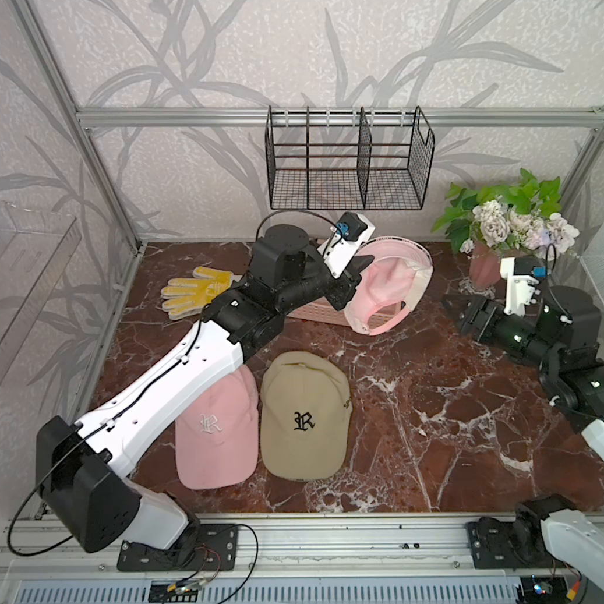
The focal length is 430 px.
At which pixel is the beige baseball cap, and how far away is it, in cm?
(305, 401), 83.0 cm
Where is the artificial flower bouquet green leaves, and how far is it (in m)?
(525, 214), 0.870 m
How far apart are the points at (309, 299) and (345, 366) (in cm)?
42.1
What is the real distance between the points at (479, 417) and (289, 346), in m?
0.444
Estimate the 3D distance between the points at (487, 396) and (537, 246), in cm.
33.9
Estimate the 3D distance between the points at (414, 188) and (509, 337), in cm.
45.4
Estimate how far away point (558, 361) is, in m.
0.545
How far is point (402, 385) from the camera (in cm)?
95.4
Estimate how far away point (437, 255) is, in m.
1.202
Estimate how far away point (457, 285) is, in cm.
113.5
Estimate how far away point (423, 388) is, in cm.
94.8
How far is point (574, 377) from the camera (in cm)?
52.7
